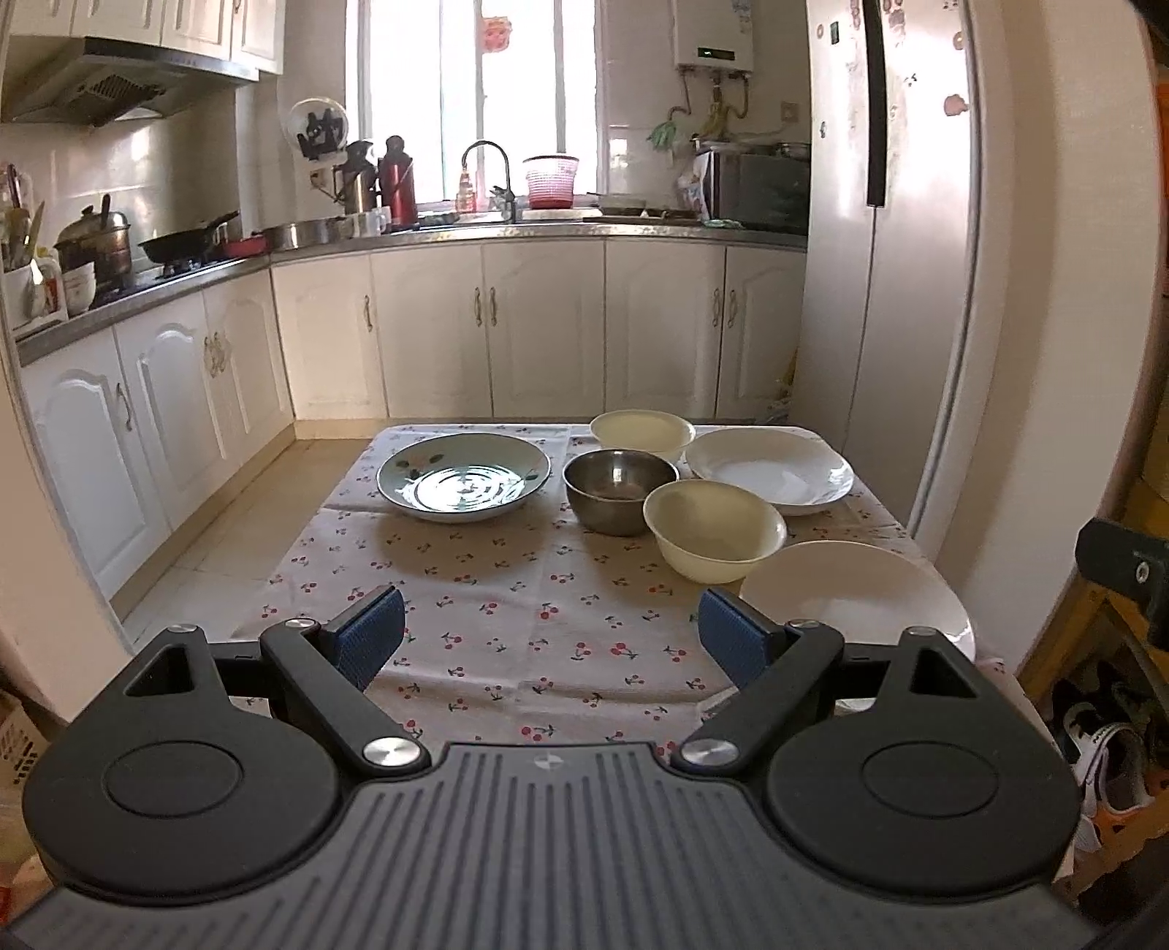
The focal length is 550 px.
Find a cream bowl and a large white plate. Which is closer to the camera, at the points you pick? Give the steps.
Cream bowl: pixel (716, 532), depth ≈ 43.0 cm
Large white plate: pixel (468, 476), depth ≈ 55.1 cm
Comparison: 43.0 < 55.1
Closer: cream bowl
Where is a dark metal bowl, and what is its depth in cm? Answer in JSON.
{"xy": [611, 479], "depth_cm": 49.5}
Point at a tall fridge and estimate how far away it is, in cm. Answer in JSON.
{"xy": [895, 130], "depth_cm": 63.1}
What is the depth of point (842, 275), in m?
0.924
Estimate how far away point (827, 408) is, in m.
1.042
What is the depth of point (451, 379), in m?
1.738
